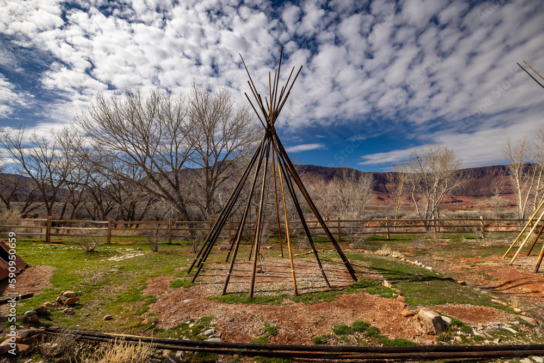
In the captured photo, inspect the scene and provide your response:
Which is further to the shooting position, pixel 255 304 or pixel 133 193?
pixel 133 193

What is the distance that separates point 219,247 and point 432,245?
1103 centimetres

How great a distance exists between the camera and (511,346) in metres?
2.83

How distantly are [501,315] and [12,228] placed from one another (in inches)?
754

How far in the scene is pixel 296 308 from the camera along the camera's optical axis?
4.08 metres

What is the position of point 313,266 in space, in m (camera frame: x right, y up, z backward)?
(1.27, -2.65, -6.73)

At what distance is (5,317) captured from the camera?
3412mm

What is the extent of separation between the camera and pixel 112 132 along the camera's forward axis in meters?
13.9

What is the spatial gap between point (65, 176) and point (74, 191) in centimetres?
158

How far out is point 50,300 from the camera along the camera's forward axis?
4320 millimetres

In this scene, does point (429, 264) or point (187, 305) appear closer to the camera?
point (187, 305)

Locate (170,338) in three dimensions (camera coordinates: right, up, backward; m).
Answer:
(-1.54, -2.36, -3.28)

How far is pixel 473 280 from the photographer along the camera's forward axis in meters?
6.23

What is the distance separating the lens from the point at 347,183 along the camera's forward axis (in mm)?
29500

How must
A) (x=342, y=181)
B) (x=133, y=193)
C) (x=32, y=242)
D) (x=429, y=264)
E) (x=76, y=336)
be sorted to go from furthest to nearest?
1. (x=342, y=181)
2. (x=133, y=193)
3. (x=32, y=242)
4. (x=429, y=264)
5. (x=76, y=336)

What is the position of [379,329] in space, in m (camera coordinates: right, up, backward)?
(1.67, -2.30, -3.38)

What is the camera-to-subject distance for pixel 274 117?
19.4 feet

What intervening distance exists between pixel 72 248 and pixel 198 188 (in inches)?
336

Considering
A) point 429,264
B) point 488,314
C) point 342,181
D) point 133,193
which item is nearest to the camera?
point 488,314

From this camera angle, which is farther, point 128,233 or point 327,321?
point 128,233

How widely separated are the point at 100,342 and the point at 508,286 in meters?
8.80

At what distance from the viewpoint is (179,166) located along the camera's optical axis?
15562mm

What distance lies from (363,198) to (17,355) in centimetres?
3488
